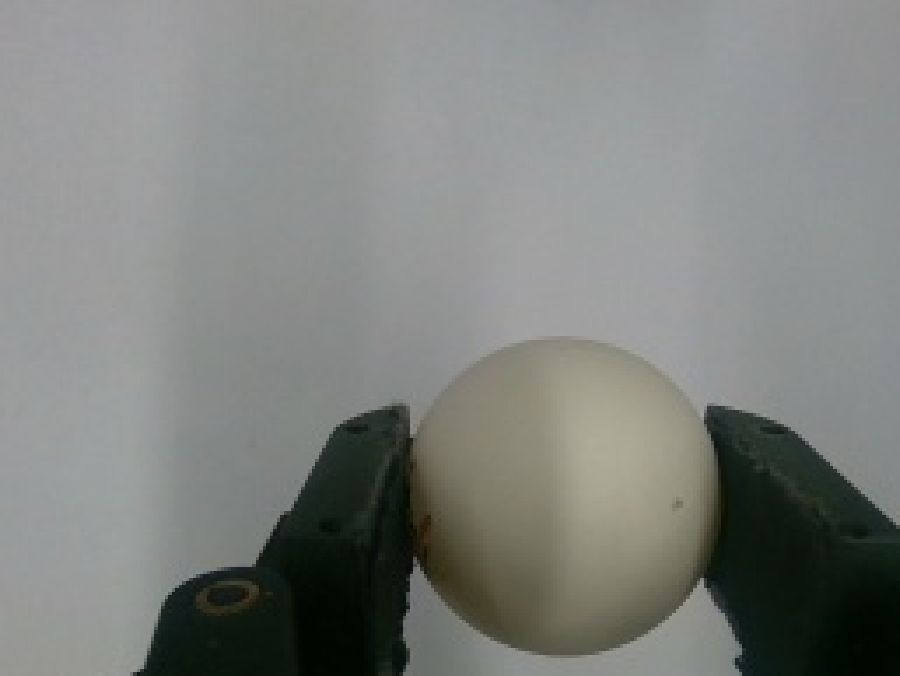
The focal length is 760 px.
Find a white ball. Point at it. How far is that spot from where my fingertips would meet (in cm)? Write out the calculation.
Where the fingertips would meet: pixel (555, 470), depth ≈ 11.4 cm
White ball: pixel (565, 460), depth ≈ 7.6 cm
Forward = object depth - fingertip depth = 7.6 - 11.4 = -3.8 cm
Right of the fingertips ≈ -0.2 cm
Down from the fingertips ≈ -0.3 cm
Straight-line distance = √(forward² + right² + down²) = √((-3.8)² + (-0.2)² + (-0.3)²) = 3.8 cm
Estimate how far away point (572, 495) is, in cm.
7.5
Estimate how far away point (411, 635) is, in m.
0.26
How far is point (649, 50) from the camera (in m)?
0.26
